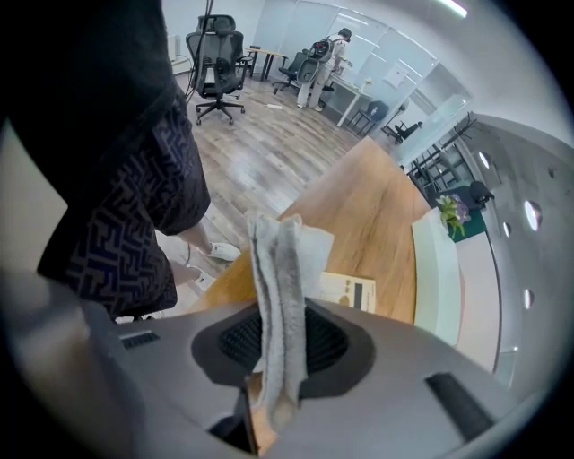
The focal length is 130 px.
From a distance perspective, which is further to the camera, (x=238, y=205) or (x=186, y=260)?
(x=238, y=205)

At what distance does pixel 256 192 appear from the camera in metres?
1.093

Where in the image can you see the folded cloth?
(280, 269)

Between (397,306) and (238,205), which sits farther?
(238,205)

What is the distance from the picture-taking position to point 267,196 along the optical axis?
1.113 m

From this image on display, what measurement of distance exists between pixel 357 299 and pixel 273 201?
40.38 inches

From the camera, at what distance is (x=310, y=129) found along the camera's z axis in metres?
1.758

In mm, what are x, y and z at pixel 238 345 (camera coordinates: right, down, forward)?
(-29, 69, 62)

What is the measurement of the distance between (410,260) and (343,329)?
331mm

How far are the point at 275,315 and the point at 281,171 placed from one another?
1.325 meters

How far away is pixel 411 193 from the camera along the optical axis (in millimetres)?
381

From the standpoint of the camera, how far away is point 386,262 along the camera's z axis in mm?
224

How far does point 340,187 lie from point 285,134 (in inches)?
67.20

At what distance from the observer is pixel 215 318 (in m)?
0.065

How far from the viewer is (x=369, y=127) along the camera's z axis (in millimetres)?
2341

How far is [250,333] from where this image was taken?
0.075 m

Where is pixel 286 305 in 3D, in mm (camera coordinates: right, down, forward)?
(-1, 56, 91)

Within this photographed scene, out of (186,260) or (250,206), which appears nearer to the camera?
(186,260)
